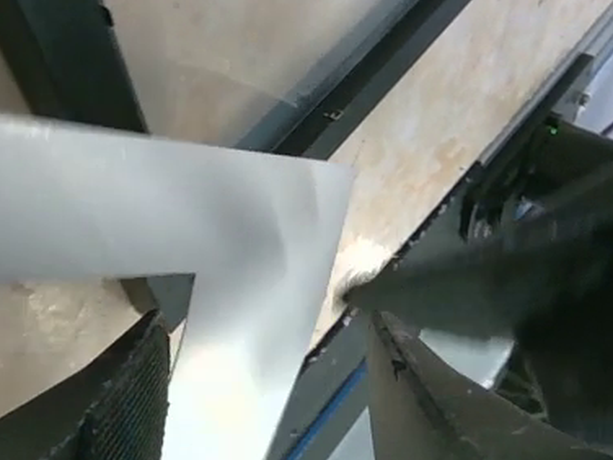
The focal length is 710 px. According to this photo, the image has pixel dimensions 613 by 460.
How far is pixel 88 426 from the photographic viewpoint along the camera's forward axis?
8.4 cm

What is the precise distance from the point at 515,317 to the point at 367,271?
161 millimetres

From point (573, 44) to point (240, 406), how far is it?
434mm

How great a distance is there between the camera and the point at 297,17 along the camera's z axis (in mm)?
204

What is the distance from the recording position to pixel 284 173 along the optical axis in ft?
0.521

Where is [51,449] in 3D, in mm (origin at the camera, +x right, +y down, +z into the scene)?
(-28, 24, 75)

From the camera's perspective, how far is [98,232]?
0.133 meters

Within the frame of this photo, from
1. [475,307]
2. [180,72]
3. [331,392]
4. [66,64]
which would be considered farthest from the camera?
[331,392]

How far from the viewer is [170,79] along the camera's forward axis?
170 millimetres

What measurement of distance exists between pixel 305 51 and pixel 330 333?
180 mm

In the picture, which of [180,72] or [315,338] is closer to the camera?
[180,72]

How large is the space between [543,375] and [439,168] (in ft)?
0.626

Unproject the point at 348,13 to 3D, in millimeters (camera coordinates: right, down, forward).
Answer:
(13, -69, 227)

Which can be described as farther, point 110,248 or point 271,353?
point 271,353

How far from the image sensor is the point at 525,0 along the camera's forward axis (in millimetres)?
382

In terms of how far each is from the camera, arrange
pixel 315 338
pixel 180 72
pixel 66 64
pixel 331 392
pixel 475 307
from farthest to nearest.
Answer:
pixel 331 392 → pixel 315 338 → pixel 475 307 → pixel 180 72 → pixel 66 64

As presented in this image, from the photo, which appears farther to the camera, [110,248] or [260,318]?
[260,318]

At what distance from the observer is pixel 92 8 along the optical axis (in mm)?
124

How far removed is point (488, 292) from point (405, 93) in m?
0.132

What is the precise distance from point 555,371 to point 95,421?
0.536 ft

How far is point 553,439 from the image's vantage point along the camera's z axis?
0.277 feet

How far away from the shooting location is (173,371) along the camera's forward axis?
0.170 metres

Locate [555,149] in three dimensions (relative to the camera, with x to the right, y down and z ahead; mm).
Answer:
(169, -55, 490)
